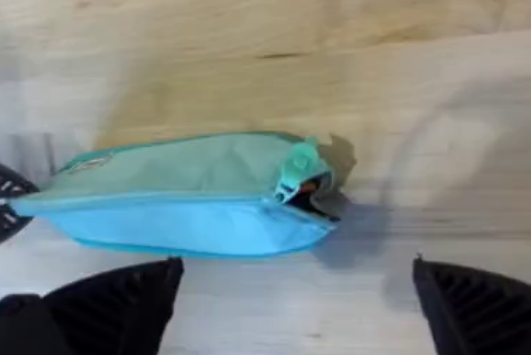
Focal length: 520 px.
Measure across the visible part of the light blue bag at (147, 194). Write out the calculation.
Physical size ≈ 20.2 cm
Edge pixels: (28, 194), (325, 194)
Size in pixels = 325 - 28 = 297 px
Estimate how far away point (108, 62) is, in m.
0.419
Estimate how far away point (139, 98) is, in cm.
41.5
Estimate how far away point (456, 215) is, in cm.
35.6
